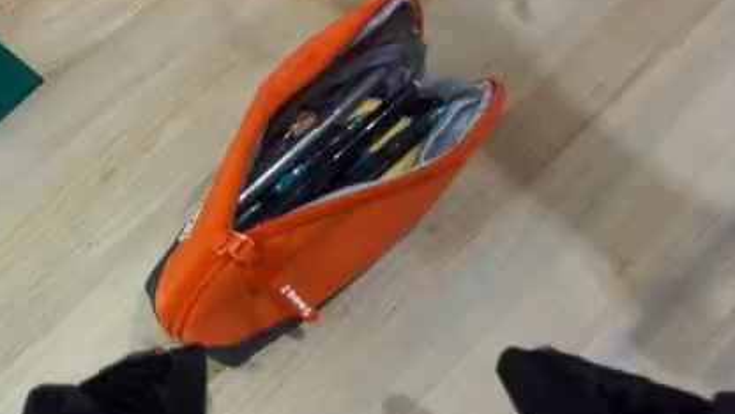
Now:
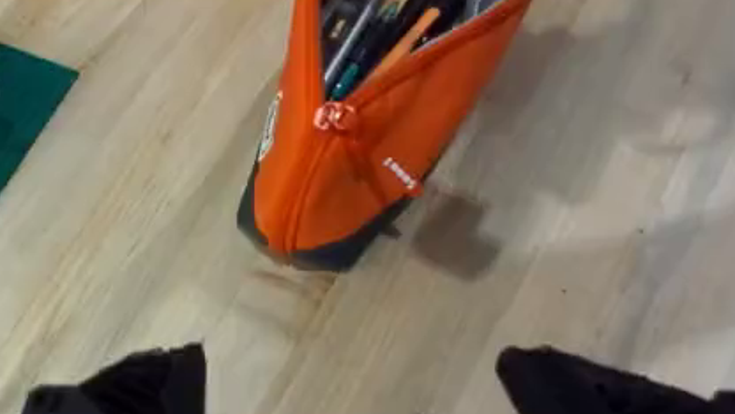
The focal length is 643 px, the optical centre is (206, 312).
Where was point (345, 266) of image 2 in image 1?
[233, 364]
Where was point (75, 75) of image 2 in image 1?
[39, 80]
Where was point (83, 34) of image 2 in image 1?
[61, 38]
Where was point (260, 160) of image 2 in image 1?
[180, 239]
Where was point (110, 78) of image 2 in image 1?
[72, 95]
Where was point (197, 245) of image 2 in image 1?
[102, 296]
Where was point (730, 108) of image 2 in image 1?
[650, 313]
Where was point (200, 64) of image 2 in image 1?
[165, 107]
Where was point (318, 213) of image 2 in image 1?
[207, 319]
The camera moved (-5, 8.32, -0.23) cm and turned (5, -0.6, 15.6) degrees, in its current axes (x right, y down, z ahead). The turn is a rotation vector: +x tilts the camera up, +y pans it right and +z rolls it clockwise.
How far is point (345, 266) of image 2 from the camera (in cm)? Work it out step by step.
Match in image 1: (233, 364)
Lens distortion: small
With the camera's turn undone = (233, 364) rotated by (-5, 0.6, -15.6) degrees = (261, 410)
Shift in y = 410 - 266 = 144 px
Pixels from centre = 410 - 312 = 98 px
Depth = (focal length * move down - pixels from centre * move ahead) / shift = (643 * 8.32 - 98 * (-0.23)) / 144 = (5349.76 - (-22.54)) / 144 = 5372.3 / 144 = 37.3 cm
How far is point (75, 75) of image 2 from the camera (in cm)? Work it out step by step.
Match in image 1: (39, 80)
Lens distortion: small
With the camera's turn undone = (39, 80) rotated by (-5, 0.6, -15.6) degrees = (3, 192)
Shift in y = 192 - 75 = 117 px
Pixels from centre = 192 - 312 = -120 px
Depth = (focal length * move down - pixels from centre * move ahead) / shift = (643 * 8.32 - (-120) * (-0.23)) / 117 = (5349.76 - 27.6) / 117 = 5322.16 / 117 = 45.5 cm
